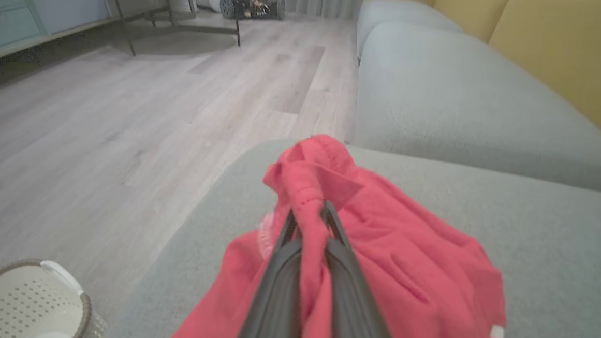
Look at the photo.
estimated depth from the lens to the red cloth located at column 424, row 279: 4 inches
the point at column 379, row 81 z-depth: 29 inches
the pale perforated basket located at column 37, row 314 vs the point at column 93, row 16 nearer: the pale perforated basket located at column 37, row 314
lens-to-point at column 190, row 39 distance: 81 inches
